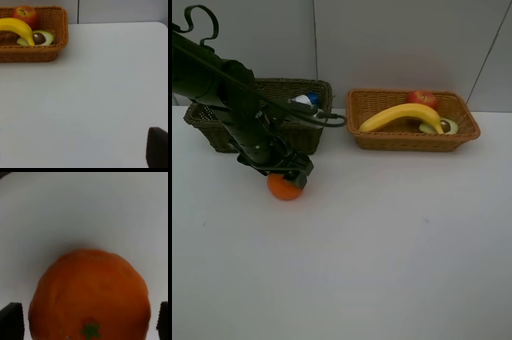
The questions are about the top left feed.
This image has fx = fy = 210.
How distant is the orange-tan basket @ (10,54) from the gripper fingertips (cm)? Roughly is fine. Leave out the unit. 39
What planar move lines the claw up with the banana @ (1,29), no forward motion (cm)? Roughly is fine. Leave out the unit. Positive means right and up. [-16, 0]
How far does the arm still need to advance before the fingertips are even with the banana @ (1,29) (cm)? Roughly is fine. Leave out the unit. 41
